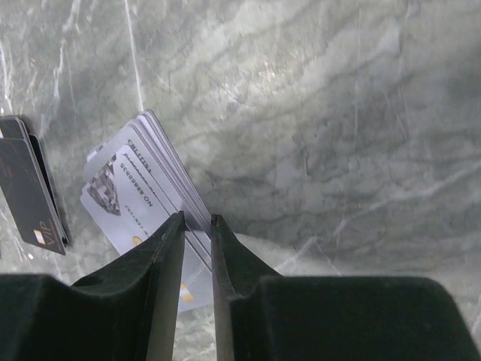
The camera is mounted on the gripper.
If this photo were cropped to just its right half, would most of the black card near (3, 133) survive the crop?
no
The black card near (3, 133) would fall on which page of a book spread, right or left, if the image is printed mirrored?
right
